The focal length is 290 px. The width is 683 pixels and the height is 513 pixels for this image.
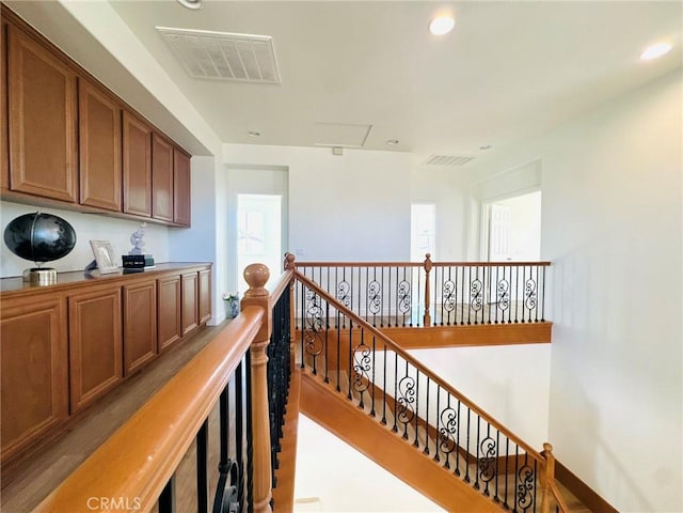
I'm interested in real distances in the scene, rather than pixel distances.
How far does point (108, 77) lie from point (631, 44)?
4046mm

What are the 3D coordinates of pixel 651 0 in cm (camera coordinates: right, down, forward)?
(198, -163, 187)

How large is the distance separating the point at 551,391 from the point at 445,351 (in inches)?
63.3

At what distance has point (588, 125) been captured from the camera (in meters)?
3.39

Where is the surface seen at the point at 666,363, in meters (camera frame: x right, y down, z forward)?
(2.98, 0.98, 2.68)

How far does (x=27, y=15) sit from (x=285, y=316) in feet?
7.53

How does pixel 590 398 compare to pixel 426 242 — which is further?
pixel 426 242

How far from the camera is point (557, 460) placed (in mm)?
3736

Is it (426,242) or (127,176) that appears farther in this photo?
(426,242)

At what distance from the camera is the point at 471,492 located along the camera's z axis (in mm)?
2730

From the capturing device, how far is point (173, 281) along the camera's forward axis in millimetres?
3162

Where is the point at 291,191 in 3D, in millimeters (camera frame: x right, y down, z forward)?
(-766, -996, 4516)

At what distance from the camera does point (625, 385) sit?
3.02 metres

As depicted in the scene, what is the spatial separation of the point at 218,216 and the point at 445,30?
3457 millimetres

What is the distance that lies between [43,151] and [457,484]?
4.12 meters

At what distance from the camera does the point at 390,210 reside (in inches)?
186

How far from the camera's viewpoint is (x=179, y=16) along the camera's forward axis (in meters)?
2.01

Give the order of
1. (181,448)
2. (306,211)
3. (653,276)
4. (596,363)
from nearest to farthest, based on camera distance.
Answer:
(181,448)
(653,276)
(596,363)
(306,211)

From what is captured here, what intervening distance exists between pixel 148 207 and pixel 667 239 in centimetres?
502

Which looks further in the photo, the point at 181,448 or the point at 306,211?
the point at 306,211

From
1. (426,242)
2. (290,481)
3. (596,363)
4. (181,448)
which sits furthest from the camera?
(426,242)

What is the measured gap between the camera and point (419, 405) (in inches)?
154

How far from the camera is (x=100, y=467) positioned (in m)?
0.33
